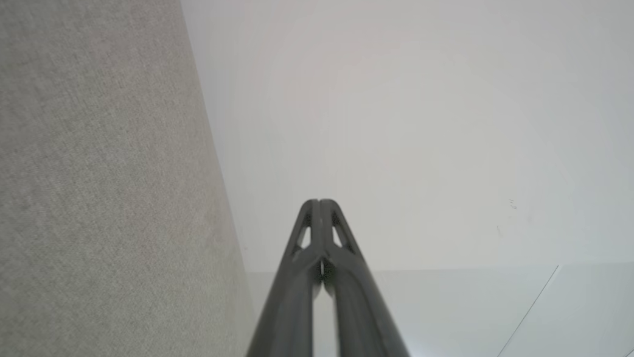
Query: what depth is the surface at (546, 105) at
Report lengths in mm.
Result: The camera is 514 millimeters from the surface at (546, 105).
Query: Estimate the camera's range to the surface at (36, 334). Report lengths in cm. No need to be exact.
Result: About 14 centimeters.
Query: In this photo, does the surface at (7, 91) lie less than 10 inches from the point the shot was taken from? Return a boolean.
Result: true
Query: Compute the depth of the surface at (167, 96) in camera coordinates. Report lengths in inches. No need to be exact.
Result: 10 inches from the camera.
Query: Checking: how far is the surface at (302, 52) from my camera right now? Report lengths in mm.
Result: Roughly 513 millimeters.
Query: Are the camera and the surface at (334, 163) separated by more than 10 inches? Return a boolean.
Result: true
